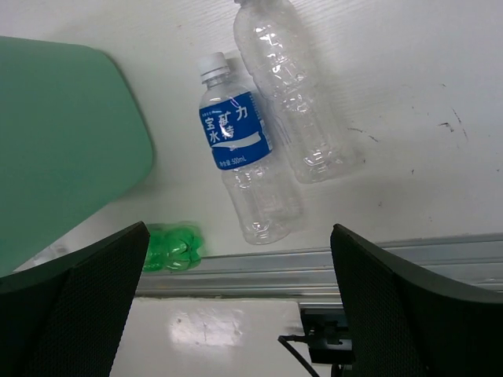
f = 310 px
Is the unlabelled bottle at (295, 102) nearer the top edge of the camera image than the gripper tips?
yes

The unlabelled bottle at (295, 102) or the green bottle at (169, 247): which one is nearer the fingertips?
unlabelled bottle

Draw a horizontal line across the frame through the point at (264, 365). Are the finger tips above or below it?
above

